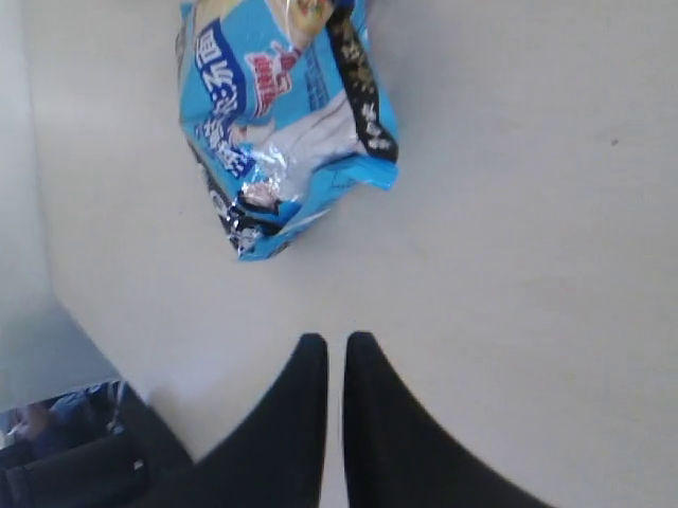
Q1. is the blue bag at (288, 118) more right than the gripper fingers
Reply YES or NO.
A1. NO

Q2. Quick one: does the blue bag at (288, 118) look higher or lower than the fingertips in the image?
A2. higher

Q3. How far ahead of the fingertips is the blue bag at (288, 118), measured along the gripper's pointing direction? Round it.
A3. 0.10 metres

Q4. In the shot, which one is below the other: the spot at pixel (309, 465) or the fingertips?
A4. the spot at pixel (309, 465)

